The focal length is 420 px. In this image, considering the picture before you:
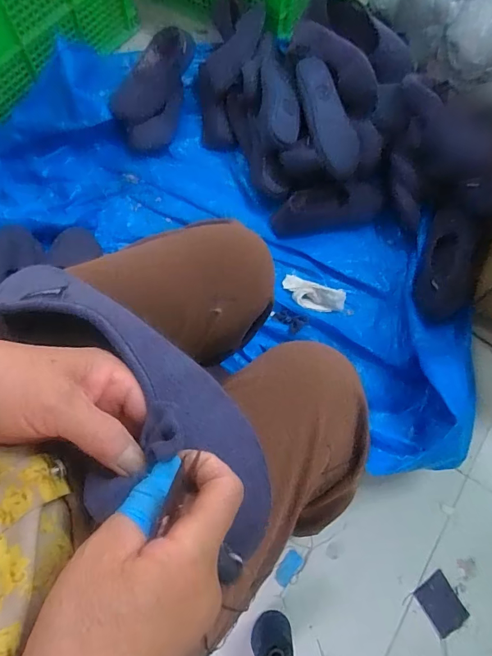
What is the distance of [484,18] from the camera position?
3.368 feet

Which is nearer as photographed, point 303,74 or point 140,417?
point 140,417

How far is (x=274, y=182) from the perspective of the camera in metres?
0.930

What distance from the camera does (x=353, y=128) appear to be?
35.03 inches

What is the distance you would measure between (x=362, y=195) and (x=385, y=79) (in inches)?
9.94

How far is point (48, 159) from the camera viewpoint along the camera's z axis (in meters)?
0.966

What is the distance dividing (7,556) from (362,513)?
65.8 cm

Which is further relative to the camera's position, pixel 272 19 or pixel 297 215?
pixel 272 19

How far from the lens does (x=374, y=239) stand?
0.941 metres

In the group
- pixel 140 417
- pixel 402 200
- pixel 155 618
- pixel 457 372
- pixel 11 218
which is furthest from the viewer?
pixel 402 200

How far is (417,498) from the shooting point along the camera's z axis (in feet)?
2.534

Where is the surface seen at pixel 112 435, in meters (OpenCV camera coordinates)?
(-0.074, 0.059, 0.233)

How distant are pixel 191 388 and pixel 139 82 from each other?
3.094 feet

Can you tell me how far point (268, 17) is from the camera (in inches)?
41.06

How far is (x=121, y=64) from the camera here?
3.571ft

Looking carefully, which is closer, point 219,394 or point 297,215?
point 219,394

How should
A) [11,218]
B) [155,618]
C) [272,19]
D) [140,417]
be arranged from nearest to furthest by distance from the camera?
[155,618] < [140,417] < [11,218] < [272,19]

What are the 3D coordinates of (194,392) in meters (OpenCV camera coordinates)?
(-0.034, 0.042, 0.276)

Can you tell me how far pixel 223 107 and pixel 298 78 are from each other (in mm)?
205

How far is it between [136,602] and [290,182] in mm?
868

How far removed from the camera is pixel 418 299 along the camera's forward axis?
0.843 metres

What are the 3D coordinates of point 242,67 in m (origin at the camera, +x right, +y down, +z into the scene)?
(-0.008, -0.605, 0.979)

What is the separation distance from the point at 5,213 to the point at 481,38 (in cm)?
117.6
